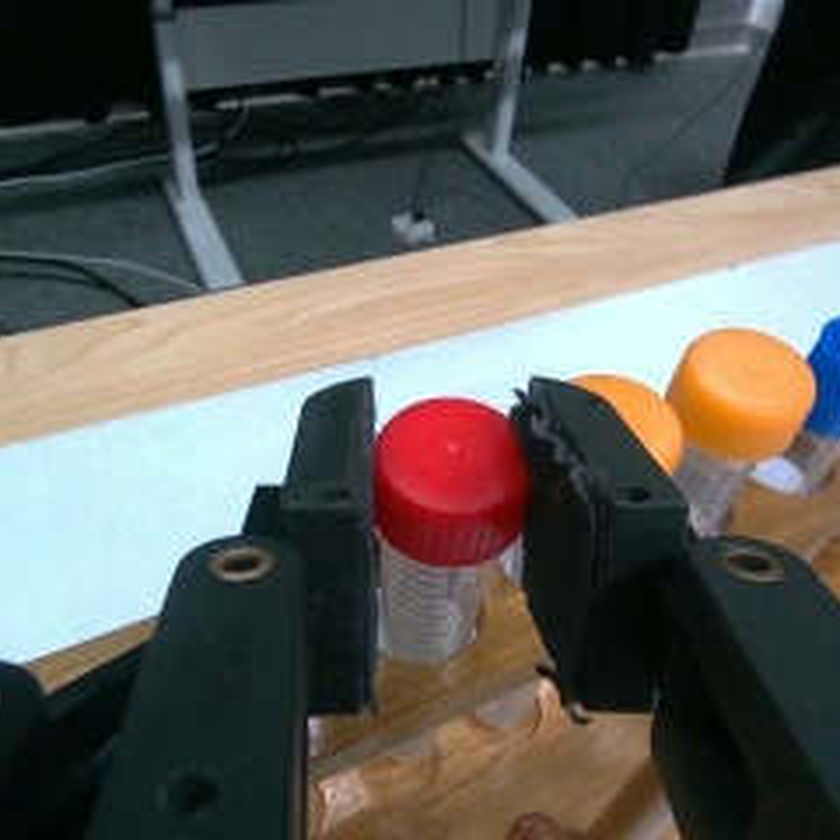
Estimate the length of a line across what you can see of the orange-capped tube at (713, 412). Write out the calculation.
Actual size ≈ 1.9 cm
Edge pixels: (672, 377), (765, 457)
Size in the image = √((765 - 672)² + (457 - 377)²) = 123 px
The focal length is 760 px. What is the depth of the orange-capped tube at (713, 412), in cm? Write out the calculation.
Depth = focal length × actual size / size in the image = 760 × 1.9 / 123 = 11.7 cm
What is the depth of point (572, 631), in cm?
8.0
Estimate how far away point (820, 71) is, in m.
1.335
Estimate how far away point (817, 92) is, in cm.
136.0
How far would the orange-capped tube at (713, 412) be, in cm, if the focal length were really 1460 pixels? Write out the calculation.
Depth = focal length × actual size / size in the image = 1460 × 1.9 / 123 = 22.6 cm
